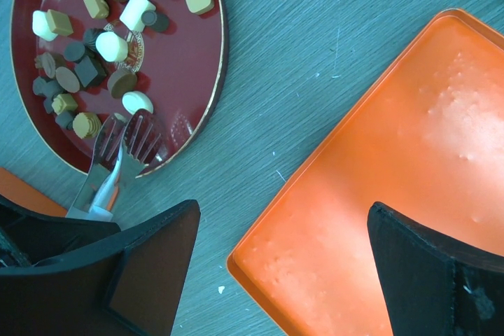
<question>Identify which of the red plate @ [178, 57] and the orange box @ [456, 146] is farther from the gripper's fingertips.</question>
<answer>red plate</answer>
<question>Left or right: which way does the chocolate @ [91, 73] travel to reach the red plate @ [178, 57] in this shot?</question>
<answer>right</answer>
<question>In the photo, compared with the orange box @ [456, 146], is the chocolate @ [91, 73] down or up?</question>
<answer>up</answer>
